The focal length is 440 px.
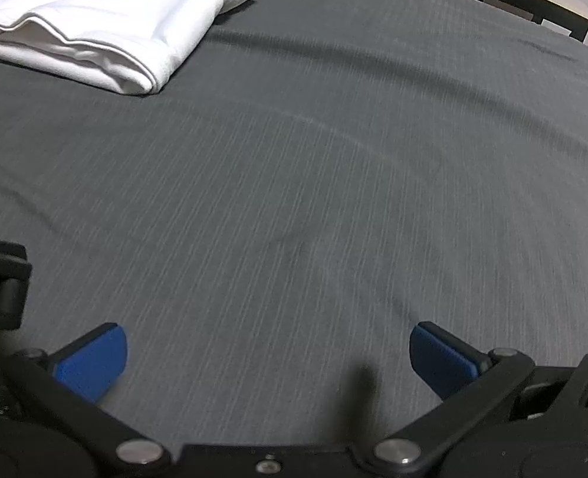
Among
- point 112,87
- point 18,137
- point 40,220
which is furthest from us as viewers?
point 112,87

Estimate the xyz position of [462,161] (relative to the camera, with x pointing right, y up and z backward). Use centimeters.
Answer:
(10.9, 4.9, -26.9)

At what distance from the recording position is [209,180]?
0.749 ft

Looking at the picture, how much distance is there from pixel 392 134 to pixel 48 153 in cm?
21.3

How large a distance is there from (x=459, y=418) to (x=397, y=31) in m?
0.387

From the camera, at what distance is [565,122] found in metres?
0.329

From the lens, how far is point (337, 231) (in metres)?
0.219

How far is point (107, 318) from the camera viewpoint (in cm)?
17.2

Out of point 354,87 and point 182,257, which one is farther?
point 354,87

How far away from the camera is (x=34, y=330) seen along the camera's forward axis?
162 mm

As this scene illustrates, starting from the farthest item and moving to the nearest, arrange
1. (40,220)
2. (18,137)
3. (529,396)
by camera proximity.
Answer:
(18,137), (40,220), (529,396)

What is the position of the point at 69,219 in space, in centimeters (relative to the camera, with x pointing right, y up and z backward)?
(-11.2, 0.9, -19.9)

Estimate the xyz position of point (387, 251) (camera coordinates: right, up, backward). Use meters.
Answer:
(0.046, -0.006, -0.216)

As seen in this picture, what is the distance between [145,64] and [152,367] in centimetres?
18.9

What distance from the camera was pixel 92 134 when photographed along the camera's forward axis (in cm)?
23.8

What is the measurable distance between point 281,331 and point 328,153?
0.383 feet

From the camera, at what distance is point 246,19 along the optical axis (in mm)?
349

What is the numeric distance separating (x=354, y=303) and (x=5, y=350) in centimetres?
15.6

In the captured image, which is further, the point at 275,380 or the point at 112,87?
the point at 112,87

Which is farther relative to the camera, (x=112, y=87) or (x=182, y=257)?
(x=112, y=87)

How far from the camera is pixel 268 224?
0.216 meters

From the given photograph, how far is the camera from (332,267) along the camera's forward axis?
20.6 centimetres

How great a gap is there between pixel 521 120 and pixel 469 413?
0.314 m
